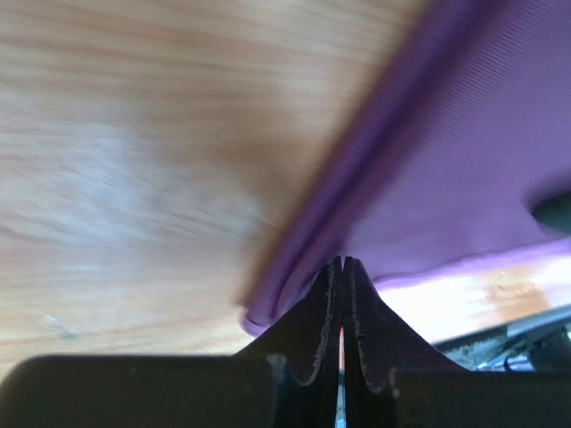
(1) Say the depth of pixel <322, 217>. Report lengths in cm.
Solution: 13.6 cm.
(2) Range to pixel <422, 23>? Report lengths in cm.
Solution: 8.8 cm.
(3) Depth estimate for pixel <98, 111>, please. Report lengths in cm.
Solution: 8.1 cm.
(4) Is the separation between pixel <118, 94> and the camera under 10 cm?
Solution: Yes.
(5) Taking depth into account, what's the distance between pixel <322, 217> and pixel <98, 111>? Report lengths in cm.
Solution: 7.0 cm.
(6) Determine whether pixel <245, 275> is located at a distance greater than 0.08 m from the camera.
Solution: Yes.
